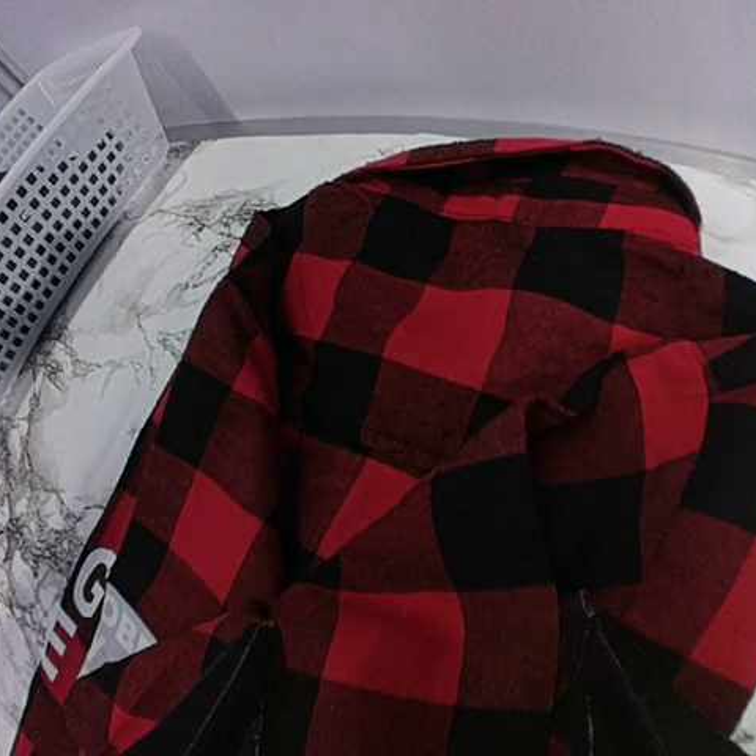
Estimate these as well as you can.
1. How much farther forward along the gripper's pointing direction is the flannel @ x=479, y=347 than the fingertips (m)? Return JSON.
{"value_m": 0.114}
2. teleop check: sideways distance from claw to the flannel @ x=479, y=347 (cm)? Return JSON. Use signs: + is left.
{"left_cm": -2.5}
